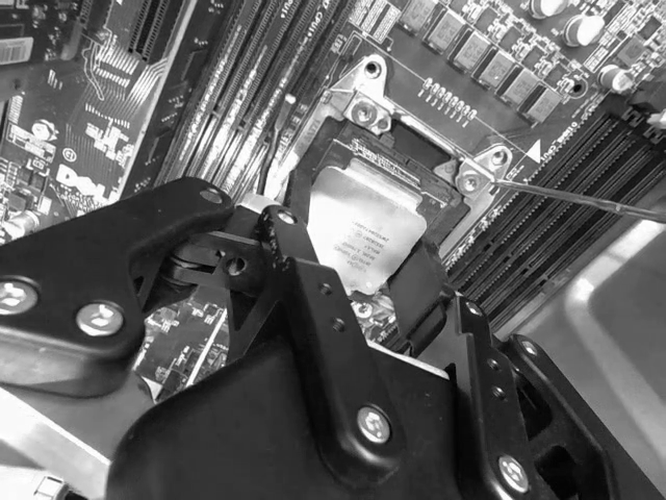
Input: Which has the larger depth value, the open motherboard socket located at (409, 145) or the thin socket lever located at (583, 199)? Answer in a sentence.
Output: The open motherboard socket is the more distant one.
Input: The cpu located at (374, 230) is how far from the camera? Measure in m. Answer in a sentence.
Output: Its depth is about 0.145m.
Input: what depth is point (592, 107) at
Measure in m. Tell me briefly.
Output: 0.141m.
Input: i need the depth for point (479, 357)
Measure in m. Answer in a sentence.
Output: The depth is 0.093m.
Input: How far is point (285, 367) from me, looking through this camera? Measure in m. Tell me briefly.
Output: Somewhere near 0.073m.
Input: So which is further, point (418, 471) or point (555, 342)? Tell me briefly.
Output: Probably point (555, 342).
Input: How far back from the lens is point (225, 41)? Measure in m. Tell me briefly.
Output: Roughly 0.136m.
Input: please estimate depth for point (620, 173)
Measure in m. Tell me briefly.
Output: About 0.149m from the camera.
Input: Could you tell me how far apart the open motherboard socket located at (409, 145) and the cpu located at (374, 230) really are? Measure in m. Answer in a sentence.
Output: It's about 0.034m.
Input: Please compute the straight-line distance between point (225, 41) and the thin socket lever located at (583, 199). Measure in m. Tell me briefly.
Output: roughly 0.121m
